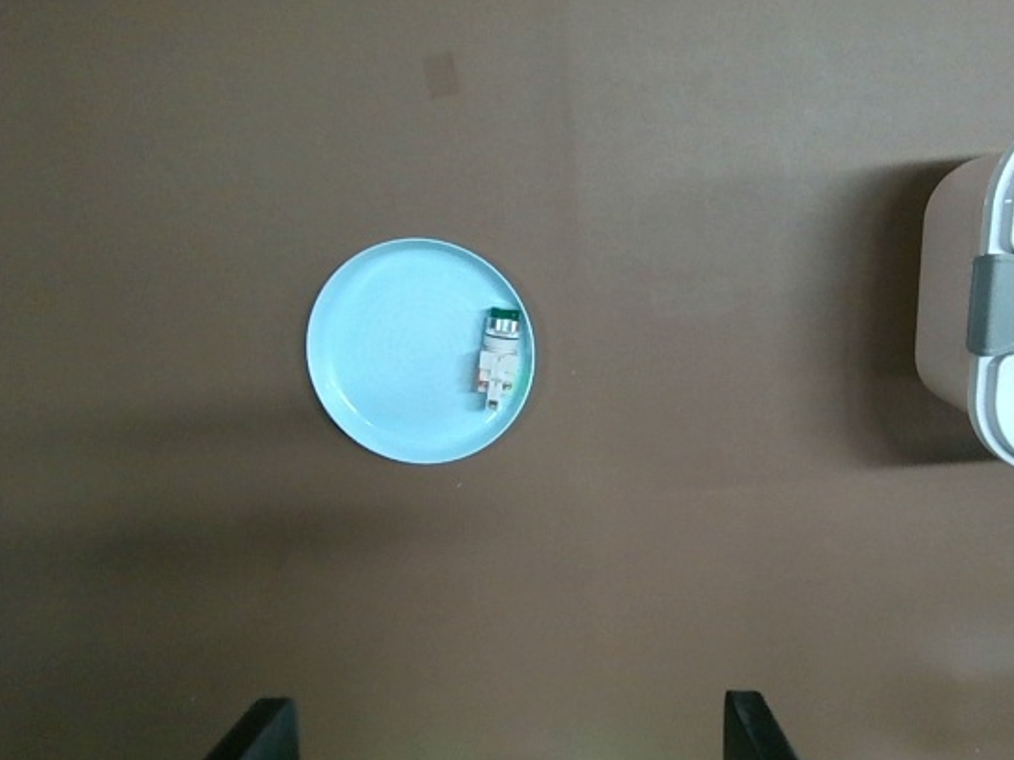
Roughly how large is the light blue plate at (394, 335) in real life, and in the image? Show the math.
Real span ≈ 18.5 cm
Edge pixels: (307, 351), (535, 351)
Span in the image = 535 - 307 = 228 px
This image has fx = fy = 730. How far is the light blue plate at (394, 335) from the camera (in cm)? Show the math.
Depth = focal length × real span / span in the image = 730 × 18.5 / 228 = 59.2 cm
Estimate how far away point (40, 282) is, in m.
0.577
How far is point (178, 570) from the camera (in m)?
0.646
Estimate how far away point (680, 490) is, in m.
0.644
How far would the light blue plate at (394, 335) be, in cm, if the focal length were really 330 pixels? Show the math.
Depth = focal length × real span / span in the image = 330 × 18.5 / 228 = 26.8 cm
